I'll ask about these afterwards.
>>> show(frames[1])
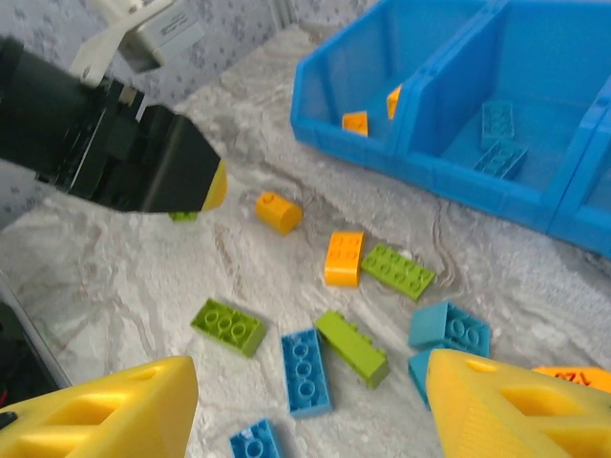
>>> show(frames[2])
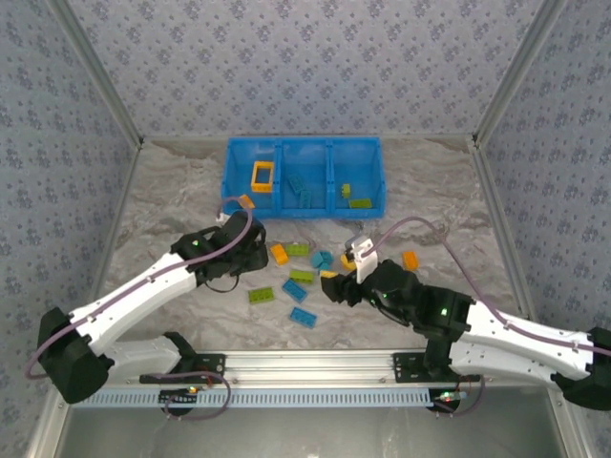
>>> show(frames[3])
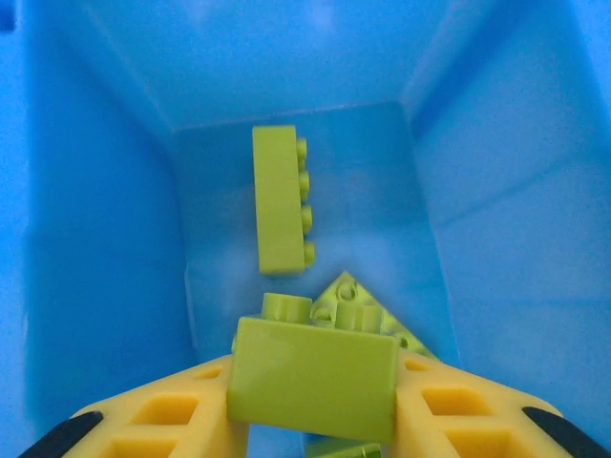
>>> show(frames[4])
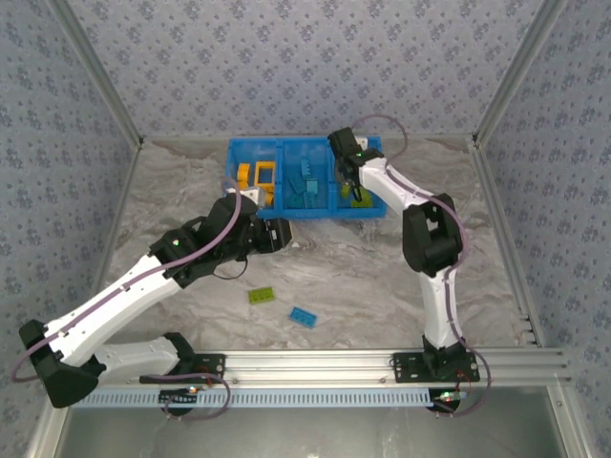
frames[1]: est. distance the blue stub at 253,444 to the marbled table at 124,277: 26.1 cm
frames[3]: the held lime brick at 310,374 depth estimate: 6.9 cm
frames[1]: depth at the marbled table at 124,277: 43.6 cm
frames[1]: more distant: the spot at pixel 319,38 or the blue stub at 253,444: the spot at pixel 319,38
